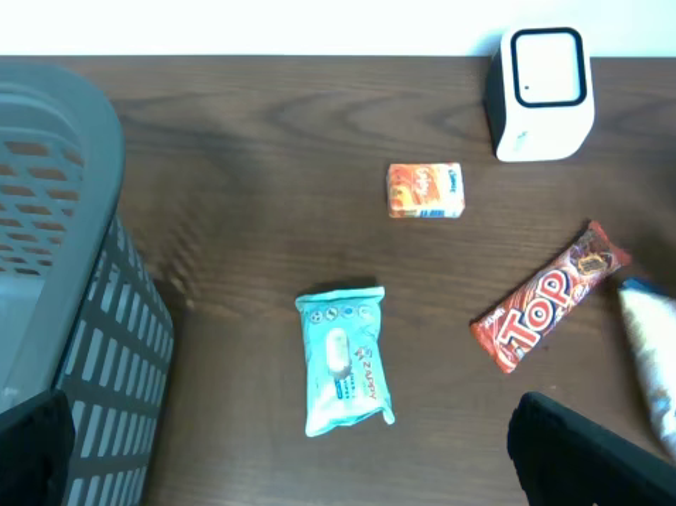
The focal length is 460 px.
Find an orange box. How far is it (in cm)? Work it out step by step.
Location: (423, 184)
Opposite edges: (388, 191), (463, 189)
Size in the image = √((463 − 388)² + (191 − 189)²) = 75 px
Real size ≈ 7.6 cm
Distance = focal length × real size / size in the image = 460 × 7.6 / 75 = 46.6 cm
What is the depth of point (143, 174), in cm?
53.6
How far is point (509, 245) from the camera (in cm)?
47.4
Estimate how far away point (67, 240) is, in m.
0.184
